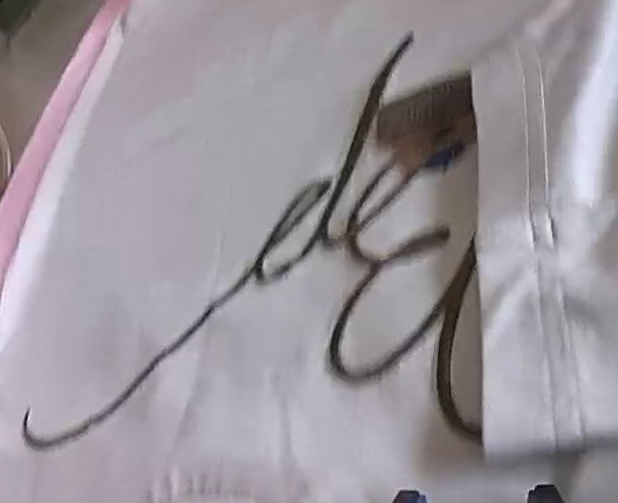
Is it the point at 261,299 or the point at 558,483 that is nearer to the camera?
the point at 558,483

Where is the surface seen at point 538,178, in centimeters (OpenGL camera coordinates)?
(6.6, 2.2, -19.7)

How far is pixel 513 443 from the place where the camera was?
156mm

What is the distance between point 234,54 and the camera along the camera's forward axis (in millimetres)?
387

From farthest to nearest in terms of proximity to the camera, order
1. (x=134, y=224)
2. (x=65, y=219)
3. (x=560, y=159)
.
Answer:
(x=65, y=219), (x=134, y=224), (x=560, y=159)

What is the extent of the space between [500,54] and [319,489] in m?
0.152

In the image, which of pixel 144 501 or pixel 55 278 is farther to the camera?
pixel 55 278

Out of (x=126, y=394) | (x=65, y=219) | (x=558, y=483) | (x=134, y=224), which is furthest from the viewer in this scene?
(x=65, y=219)

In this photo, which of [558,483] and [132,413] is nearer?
[558,483]

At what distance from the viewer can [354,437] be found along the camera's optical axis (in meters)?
0.189

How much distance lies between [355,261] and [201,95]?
194 mm

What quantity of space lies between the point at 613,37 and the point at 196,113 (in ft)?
0.747

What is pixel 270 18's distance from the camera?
38.7 centimetres

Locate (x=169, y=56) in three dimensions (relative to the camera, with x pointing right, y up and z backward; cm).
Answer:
(-9.7, 12.9, -45.8)

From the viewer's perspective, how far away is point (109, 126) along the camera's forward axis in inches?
17.86

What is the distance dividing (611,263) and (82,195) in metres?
0.330

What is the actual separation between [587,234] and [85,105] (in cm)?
41.7

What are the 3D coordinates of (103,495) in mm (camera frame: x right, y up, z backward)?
(-80, -87, -247)

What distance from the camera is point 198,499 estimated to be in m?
0.212

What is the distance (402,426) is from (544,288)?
5.2 cm

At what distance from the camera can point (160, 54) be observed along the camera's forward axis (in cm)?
47.1

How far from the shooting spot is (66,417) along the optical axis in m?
0.293

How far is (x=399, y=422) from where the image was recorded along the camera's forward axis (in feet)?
0.602
